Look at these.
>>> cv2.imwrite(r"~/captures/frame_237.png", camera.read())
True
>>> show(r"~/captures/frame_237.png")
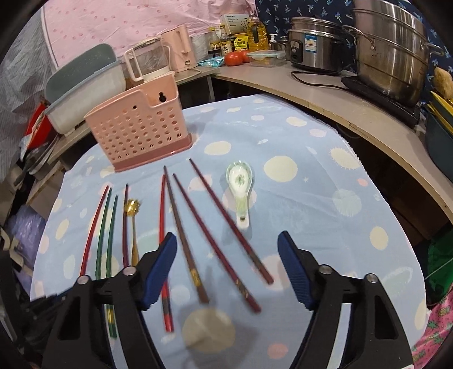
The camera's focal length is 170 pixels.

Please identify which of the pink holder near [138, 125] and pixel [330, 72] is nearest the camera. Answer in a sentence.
The pink holder near [138, 125] and pixel [330, 72] differ in depth, and the closer of them is the pink holder near [138, 125].
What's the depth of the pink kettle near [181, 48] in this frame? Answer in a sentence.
In this image, the depth of the pink kettle near [181, 48] is roughly 59.7 cm.
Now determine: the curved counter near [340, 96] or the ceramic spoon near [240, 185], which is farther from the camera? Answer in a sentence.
From the camera's viewpoint, the farther of the curved counter near [340, 96] and the ceramic spoon near [240, 185] is the curved counter.
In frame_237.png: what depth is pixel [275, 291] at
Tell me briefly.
Pixel [275, 291] sits 15.2 cm from the camera.
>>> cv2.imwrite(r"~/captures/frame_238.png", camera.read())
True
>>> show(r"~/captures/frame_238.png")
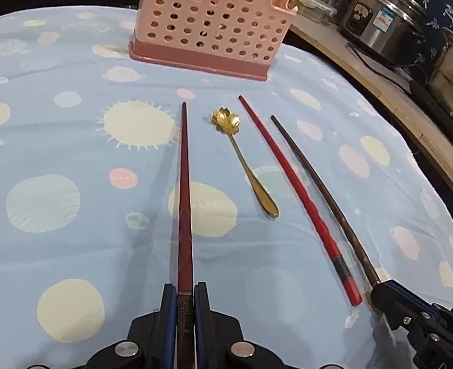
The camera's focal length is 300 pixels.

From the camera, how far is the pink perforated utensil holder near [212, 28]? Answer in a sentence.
The distance between the lens and the pink perforated utensil holder near [212, 28] is 30.8 cm.
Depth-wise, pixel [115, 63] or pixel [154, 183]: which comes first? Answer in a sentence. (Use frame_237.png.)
Of pixel [115, 63] and pixel [154, 183], the lower depth value goes to pixel [154, 183].
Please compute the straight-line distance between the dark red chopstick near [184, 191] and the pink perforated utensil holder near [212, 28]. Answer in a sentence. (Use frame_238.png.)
The dark red chopstick near [184, 191] and the pink perforated utensil holder near [212, 28] are 22.0 cm apart.
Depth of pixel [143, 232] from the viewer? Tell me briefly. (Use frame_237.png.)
The z-distance from the camera to pixel [143, 232] is 21.9 cm.
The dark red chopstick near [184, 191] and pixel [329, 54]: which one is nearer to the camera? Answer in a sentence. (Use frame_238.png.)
In the depth comparison of the dark red chopstick near [184, 191] and pixel [329, 54], the closer one is the dark red chopstick near [184, 191].
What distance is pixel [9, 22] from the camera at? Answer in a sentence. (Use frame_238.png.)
By my estimate, pixel [9, 22] is 30.8 cm from the camera.
